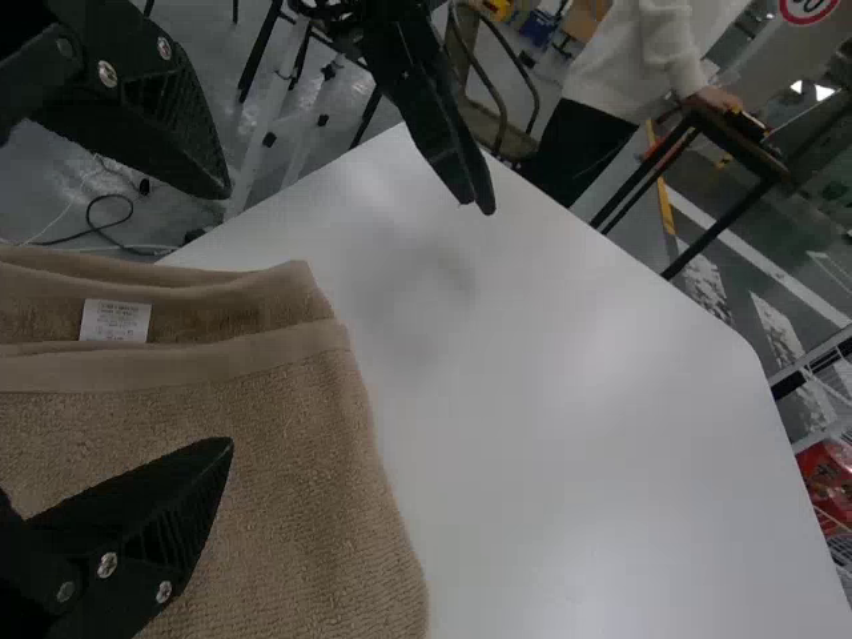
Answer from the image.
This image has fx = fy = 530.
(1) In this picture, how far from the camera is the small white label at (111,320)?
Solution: 26.1 cm
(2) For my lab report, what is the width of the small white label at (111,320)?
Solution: 2.0 cm
